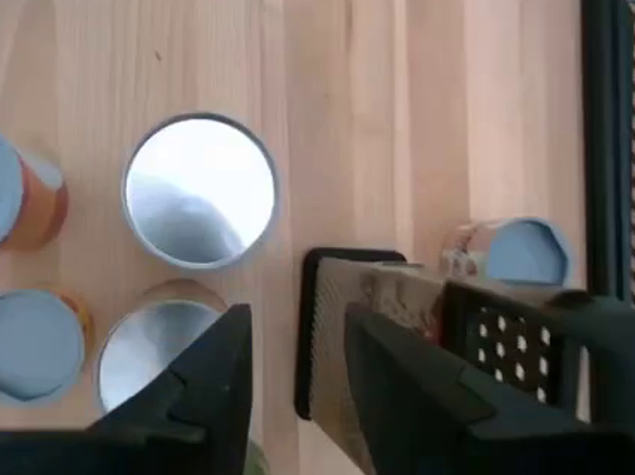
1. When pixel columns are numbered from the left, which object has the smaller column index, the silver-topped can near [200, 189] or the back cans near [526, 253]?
the silver-topped can
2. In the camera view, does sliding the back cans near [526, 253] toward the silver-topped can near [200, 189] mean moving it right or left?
left
